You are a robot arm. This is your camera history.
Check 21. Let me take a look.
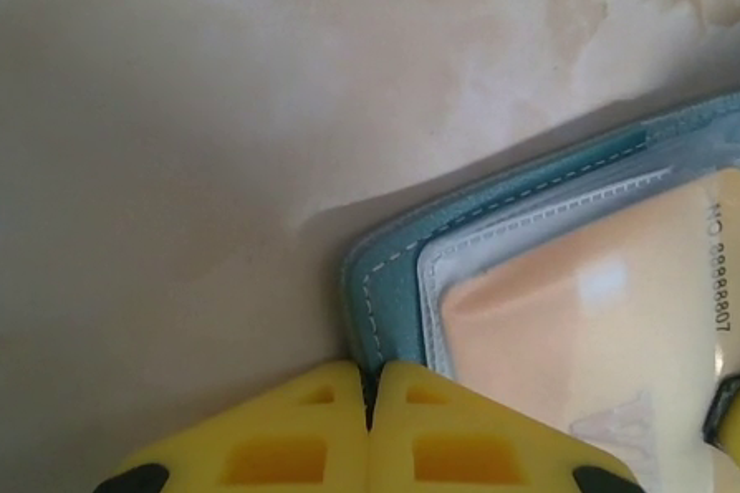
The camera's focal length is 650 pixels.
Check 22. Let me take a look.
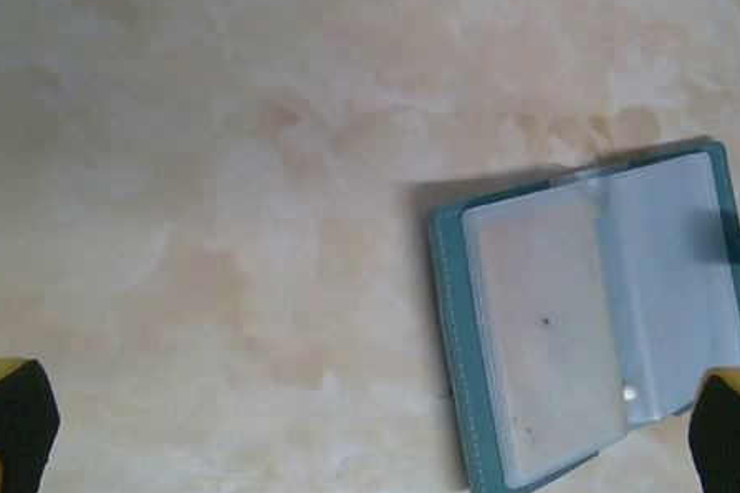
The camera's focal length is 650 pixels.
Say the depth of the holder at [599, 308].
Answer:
roughly 0.241 m
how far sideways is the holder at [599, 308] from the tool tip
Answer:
right: 0.085 m
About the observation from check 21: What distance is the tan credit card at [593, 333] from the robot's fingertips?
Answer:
roughly 0.037 m
